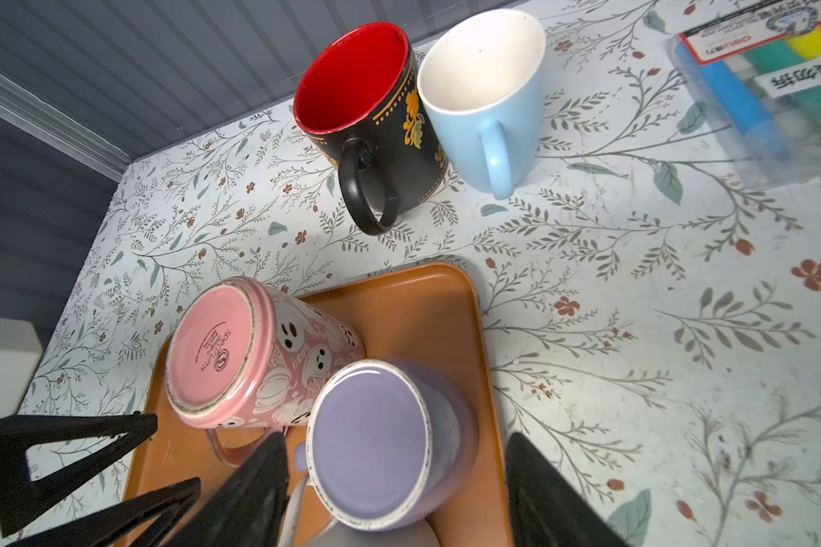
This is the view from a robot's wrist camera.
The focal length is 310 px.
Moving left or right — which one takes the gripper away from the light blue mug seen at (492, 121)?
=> left
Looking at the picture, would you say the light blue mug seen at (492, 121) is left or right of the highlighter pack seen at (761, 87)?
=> left
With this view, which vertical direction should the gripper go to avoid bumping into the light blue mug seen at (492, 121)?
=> down
